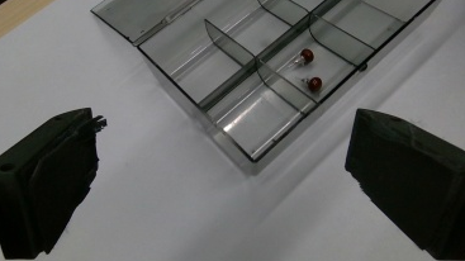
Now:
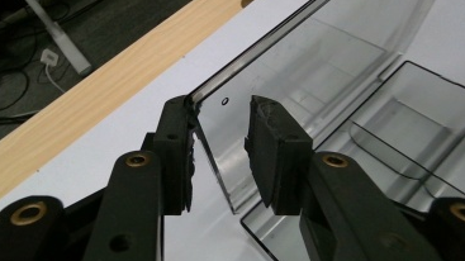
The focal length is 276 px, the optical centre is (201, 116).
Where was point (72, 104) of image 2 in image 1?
[23, 2]
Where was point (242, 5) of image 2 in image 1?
out of view
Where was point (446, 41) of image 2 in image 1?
out of view
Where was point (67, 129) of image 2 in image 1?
[17, 23]
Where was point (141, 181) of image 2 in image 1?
on the gripper
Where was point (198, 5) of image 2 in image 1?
out of view
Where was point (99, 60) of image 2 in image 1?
hidden
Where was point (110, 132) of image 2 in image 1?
[51, 15]
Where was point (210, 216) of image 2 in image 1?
[130, 69]
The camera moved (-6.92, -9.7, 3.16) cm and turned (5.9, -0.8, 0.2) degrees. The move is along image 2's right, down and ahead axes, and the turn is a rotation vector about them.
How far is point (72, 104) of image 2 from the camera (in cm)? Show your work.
Match in image 1: (23, 2)
Lens distortion: small
Without the rotation = (23, 2) rotated by (-5.9, 0.8, -0.2) degrees = (34, 35)
Shift in y = 35 - 104 = -69 px
Pixels from centre = 35 - 116 = -81 px
Depth = (focal length * move down - pixels from centre * move ahead) / shift = (276 * (-9.7) - (-81) * 3.16) / (-69) = (-2677.2 - (-255.96)) / (-69) = -2421.24 / (-69) = 35.1 cm
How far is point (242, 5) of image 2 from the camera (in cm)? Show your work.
Match in image 1: out of view, so can't triangulate
Depth by eye ≈ 38.9 cm
